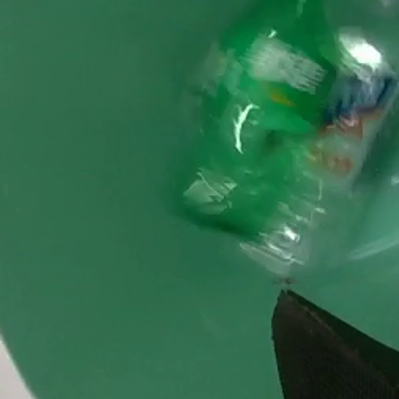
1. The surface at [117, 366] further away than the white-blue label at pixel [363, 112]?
nope
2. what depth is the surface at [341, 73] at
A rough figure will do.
33cm
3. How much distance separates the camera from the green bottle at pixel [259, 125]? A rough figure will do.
33cm
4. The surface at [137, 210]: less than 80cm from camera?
yep
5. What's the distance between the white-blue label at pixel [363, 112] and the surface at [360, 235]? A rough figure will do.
12cm
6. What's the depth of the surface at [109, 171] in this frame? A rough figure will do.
33cm
